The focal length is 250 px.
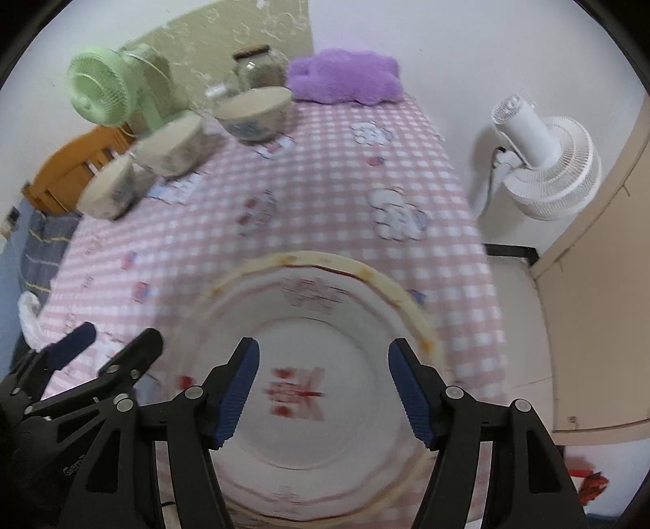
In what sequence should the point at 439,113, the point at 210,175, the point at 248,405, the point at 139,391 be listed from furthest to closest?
the point at 439,113 → the point at 210,175 → the point at 139,391 → the point at 248,405

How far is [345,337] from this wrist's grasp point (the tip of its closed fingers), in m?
0.049

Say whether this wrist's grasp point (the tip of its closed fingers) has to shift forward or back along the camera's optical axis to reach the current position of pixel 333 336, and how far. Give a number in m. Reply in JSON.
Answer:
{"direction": "forward", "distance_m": 0.048}

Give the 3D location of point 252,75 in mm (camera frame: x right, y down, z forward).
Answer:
(-131, -376, 336)

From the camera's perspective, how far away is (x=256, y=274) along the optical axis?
18.4 centimetres

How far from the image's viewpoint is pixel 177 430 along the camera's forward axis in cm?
5.4

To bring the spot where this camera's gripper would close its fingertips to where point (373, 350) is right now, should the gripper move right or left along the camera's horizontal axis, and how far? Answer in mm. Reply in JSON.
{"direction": "right", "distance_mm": 33}

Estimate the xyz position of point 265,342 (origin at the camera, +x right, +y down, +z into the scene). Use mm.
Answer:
(-43, 47, 179)

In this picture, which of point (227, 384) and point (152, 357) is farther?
point (152, 357)

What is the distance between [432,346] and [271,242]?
182 millimetres

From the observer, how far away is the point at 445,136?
1.720 ft

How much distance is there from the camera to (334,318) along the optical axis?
0.177 m

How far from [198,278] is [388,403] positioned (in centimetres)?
21.6

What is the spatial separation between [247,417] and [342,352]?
0.282ft

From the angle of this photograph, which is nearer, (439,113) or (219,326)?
(219,326)

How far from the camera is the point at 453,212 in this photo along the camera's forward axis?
0.256 metres

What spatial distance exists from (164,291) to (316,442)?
0.718 ft

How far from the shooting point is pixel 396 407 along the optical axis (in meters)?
0.143

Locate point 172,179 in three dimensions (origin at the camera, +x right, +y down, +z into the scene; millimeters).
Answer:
(-249, -163, 335)

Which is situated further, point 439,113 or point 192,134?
point 439,113

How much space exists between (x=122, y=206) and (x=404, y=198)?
41.5 cm

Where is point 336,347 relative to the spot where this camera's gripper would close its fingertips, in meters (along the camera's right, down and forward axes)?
(0.009, 0.012, 0.045)

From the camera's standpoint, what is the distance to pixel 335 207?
0.269m

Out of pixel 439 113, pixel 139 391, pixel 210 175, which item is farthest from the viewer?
pixel 439 113

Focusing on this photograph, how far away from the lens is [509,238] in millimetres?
889

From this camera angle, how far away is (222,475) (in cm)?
12.3

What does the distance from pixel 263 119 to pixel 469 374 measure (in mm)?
379
